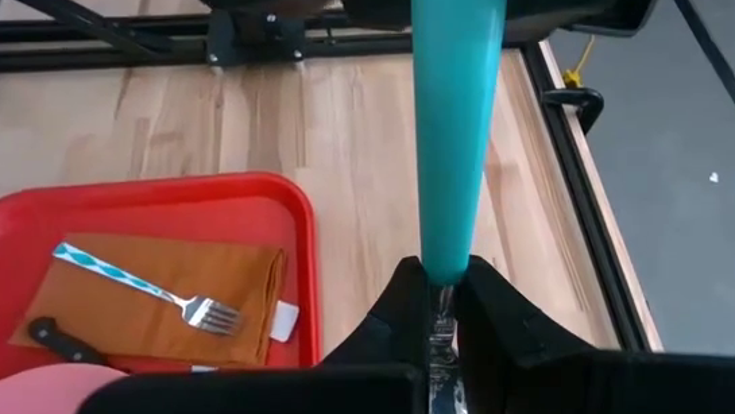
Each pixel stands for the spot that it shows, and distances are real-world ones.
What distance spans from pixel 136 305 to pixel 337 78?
0.35m

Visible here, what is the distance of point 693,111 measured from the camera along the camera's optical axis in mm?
1645

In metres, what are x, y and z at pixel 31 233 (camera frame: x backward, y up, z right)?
(-0.476, -0.028, -0.349)

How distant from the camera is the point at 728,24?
1.87 metres

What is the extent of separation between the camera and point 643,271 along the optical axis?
4.430 feet

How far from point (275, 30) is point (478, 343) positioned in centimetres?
58.8

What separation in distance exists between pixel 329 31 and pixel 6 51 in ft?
1.37

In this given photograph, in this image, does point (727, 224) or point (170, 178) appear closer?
point (170, 178)

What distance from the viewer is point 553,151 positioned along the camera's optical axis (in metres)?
0.53

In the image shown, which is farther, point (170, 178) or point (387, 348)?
point (170, 178)

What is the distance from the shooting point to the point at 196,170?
0.52 m

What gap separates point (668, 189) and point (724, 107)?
526 mm

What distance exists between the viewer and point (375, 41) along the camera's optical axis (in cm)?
60.5

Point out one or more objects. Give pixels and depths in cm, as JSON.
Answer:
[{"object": "utensil", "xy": [457, 117], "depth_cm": 7.5}]

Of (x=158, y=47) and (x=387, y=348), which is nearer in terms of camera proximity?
(x=387, y=348)

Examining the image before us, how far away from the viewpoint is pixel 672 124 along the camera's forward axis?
5.297ft

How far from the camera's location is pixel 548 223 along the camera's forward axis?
0.49m

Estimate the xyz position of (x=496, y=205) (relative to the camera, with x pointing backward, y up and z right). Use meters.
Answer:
(-0.498, 0.002, 0.150)
